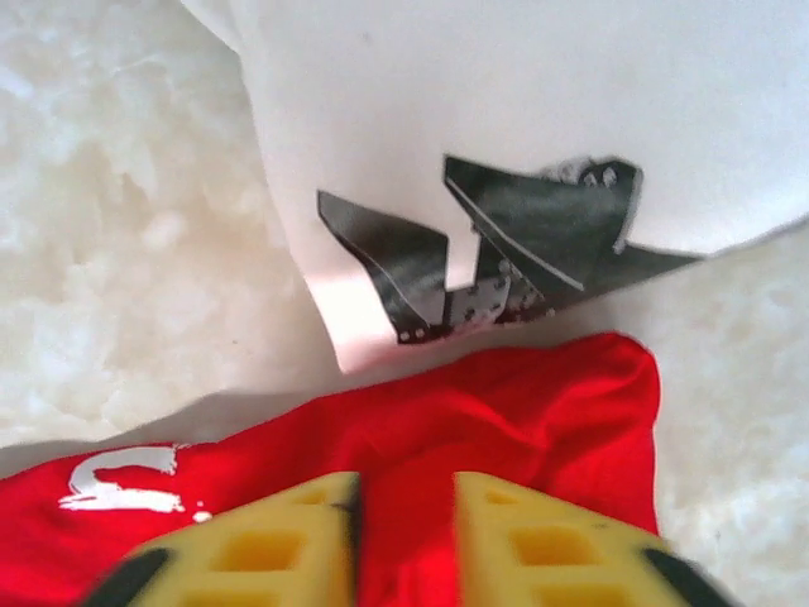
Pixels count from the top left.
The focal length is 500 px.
Under 24 cm from my fingertips to the red cloth seen at (558, 420)? Return JSON.

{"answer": true}

